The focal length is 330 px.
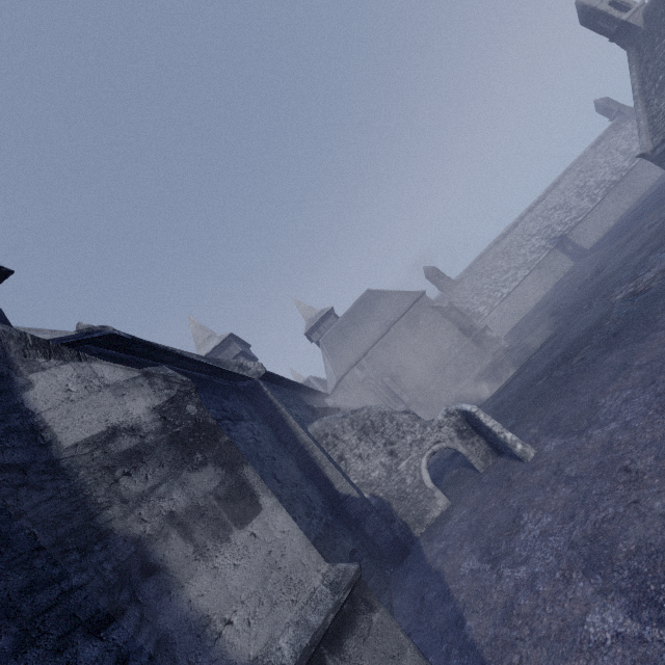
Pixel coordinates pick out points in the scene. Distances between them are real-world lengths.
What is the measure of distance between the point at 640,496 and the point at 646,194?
43513 millimetres

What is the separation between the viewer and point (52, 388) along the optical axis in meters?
3.12

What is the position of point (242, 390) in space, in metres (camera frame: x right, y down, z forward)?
(-3.03, 1.95, 11.22)

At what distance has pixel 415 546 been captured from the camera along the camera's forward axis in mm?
9562

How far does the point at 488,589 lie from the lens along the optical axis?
18.1ft

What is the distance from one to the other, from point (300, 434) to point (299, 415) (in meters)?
1.64

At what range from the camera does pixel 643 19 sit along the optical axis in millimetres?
20656

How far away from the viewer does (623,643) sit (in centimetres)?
329

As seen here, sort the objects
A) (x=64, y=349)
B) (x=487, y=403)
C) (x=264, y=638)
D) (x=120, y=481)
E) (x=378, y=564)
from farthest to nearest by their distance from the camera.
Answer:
1. (x=487, y=403)
2. (x=378, y=564)
3. (x=64, y=349)
4. (x=120, y=481)
5. (x=264, y=638)

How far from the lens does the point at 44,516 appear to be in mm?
2320

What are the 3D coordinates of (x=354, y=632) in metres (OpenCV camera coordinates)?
(0.19, 2.50, 2.78)

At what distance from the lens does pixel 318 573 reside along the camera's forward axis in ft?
10.1

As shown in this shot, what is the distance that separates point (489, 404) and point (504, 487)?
8776mm

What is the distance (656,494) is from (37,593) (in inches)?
256

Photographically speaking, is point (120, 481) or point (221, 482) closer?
point (120, 481)

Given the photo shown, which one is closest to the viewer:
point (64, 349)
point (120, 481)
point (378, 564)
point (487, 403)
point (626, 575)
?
point (120, 481)

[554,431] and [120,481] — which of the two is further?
[554,431]

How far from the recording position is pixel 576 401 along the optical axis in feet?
28.1

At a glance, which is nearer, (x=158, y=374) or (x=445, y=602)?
(x=158, y=374)

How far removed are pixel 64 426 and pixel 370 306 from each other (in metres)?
28.0

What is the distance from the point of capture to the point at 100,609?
7.02 feet

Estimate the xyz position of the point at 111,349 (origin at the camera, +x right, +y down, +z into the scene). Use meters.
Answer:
(-4.01, 0.31, 6.04)

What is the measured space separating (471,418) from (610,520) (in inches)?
193
